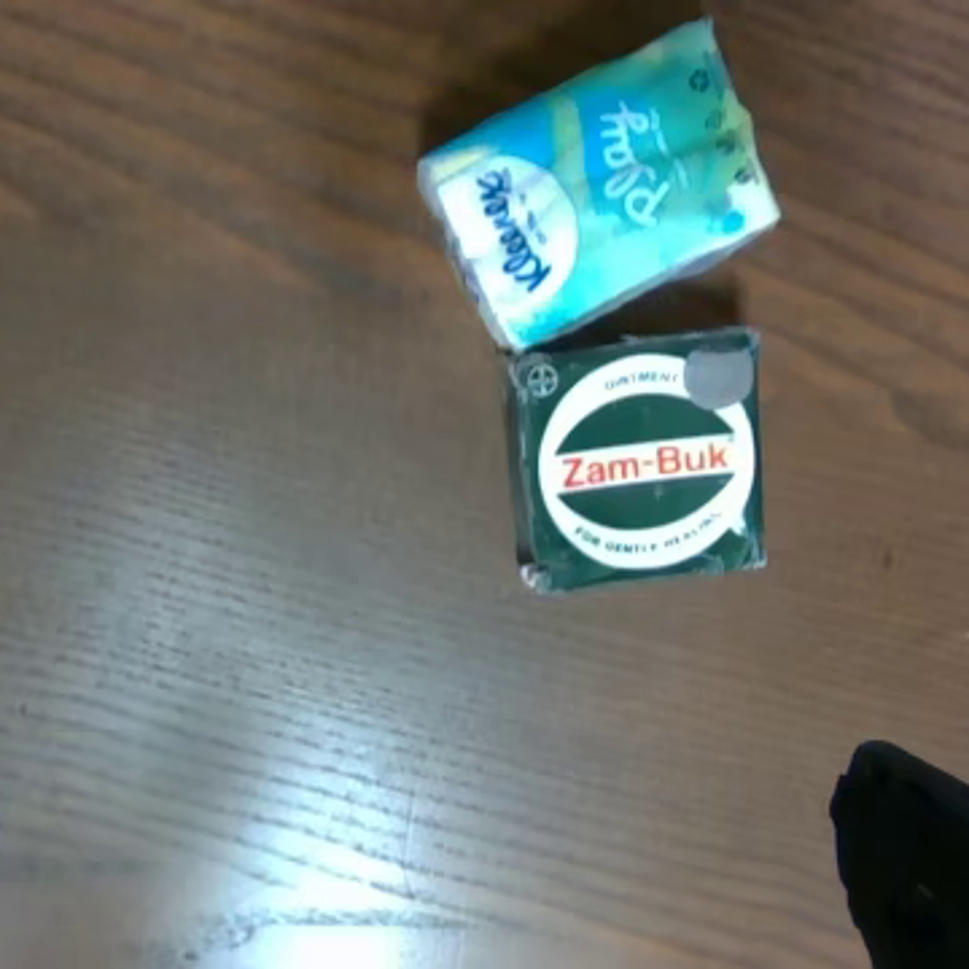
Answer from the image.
- Determine whether the gripper is lined up with the teal tissue pack to a tolerance of 0.03 m.
Options: No | Yes
- No
- Which way must you shift to be aligned with the green Zam-Buk box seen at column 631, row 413: left or right?
Options: left | right
- right
